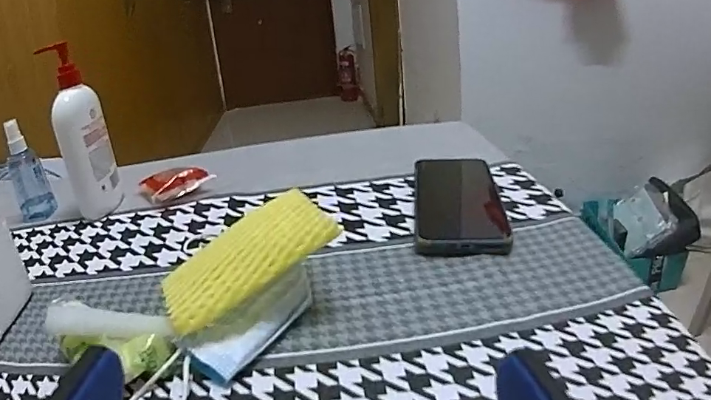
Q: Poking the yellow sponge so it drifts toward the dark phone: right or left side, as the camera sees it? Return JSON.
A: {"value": "left"}
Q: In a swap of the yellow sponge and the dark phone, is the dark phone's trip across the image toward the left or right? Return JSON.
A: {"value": "left"}
